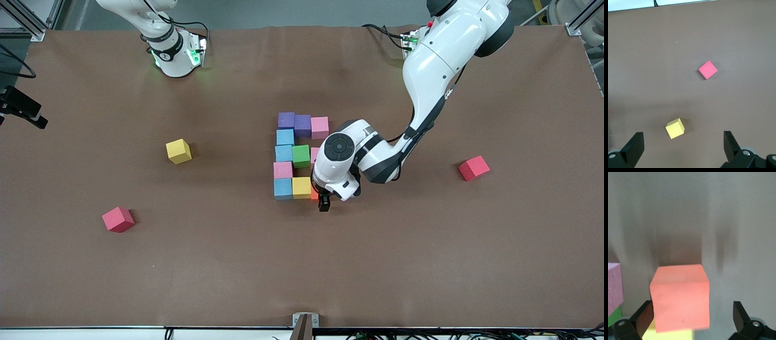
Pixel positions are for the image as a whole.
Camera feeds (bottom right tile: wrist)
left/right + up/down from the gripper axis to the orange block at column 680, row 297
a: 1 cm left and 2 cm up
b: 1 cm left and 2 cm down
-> a
